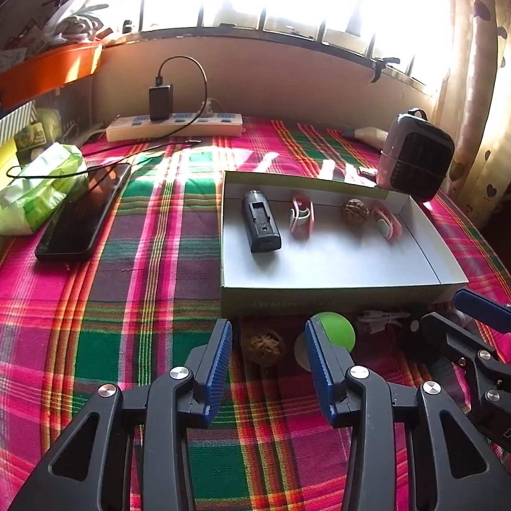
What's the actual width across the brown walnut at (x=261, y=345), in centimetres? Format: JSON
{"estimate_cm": 2.8}

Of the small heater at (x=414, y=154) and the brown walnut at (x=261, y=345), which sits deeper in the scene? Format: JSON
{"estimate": "small heater"}

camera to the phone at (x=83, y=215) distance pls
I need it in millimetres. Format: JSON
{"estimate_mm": 201}

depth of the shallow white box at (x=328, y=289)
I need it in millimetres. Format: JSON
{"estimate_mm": 156}

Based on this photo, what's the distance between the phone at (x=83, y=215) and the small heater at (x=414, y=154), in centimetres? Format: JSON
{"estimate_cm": 42.1}

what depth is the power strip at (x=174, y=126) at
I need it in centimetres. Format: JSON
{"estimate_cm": 35.3}

